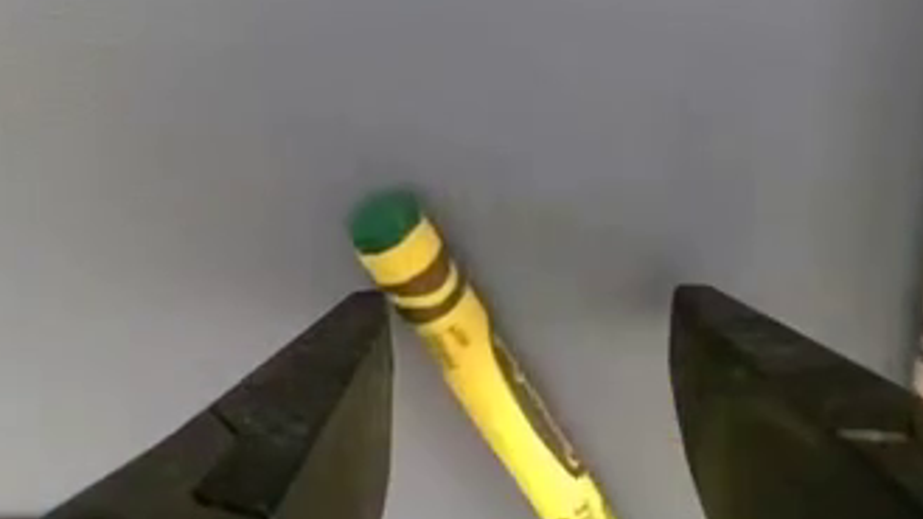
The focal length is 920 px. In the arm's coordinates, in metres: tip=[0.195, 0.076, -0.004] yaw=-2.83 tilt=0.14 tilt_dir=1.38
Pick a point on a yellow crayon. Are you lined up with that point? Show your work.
Yellow crayon: at (500, 399)
Where the gripper would land: (529, 317)
Offset right in the image ≈ -0.003 m
Offset up in the image ≈ -0.010 m
Image right, in the arm's axes = (cos(yaw), sin(yaw)) = (cos(-2.83), sin(-2.83)) = (-0.952, -0.307)
Image up, in the arm's axes = (-sin(yaw), cos(yaw)) = (0.307, -0.952)
Move = offset right * image right + offset up * image up = -0.003 * (-0.952, -0.307) + (-0.010) * (0.307, -0.952) = (0.000, 0.010) m
New position = tip + move = (0.195, 0.076) + (0.000, 0.010) = (0.195, 0.086) m
Distance to move = sqrt(0.000^2 + 0.010^2) = 0.010 m
Lined up (within 0.02 m)? 0.010 < 0.02, so yes
